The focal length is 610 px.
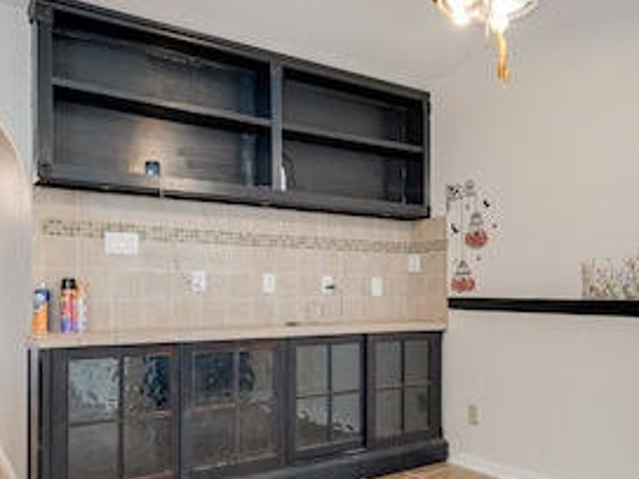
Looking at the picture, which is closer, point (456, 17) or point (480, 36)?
point (456, 17)

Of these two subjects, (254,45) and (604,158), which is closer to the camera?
(604,158)

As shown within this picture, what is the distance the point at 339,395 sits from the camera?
11.1 feet

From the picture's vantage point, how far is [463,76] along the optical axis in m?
3.88

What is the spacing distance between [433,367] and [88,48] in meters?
2.57

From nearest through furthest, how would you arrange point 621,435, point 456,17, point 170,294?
point 456,17 → point 621,435 → point 170,294

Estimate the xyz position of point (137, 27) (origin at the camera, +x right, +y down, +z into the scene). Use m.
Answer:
(-0.84, -0.99, 3.19)

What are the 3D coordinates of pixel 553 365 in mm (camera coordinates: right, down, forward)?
(1266, 678, 3107)

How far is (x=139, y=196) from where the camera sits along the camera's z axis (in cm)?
333

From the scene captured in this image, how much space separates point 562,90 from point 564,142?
0.91ft

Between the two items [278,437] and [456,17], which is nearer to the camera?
[456,17]

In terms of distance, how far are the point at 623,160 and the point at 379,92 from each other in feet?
5.60

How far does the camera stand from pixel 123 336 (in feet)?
9.11

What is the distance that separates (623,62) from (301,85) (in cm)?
186

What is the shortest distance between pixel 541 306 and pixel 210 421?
181 cm

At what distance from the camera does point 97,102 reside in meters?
3.25

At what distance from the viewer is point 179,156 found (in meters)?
3.49

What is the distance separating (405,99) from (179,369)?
2.33 m

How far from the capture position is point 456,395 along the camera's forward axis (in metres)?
3.69

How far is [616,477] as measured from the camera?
272 centimetres

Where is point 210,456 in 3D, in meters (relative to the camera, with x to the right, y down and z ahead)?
(-0.51, 1.07, 2.96)

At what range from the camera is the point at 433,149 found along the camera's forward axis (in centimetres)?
409

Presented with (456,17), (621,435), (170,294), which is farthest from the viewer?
(170,294)
